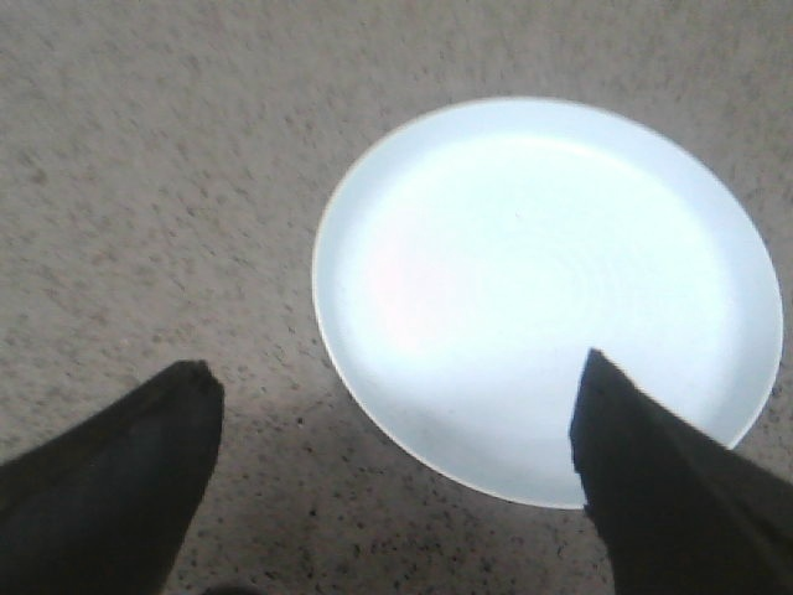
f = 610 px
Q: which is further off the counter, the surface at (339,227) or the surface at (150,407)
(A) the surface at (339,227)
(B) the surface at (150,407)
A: B
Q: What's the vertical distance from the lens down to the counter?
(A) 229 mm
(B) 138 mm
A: A
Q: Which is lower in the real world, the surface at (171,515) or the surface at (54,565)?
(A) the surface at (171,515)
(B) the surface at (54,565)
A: A
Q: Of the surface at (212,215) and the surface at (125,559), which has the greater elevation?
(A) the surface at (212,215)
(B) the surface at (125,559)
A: B
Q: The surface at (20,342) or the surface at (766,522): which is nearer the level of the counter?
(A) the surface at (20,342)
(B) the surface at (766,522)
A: A
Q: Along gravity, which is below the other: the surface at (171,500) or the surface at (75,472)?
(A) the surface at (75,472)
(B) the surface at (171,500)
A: B
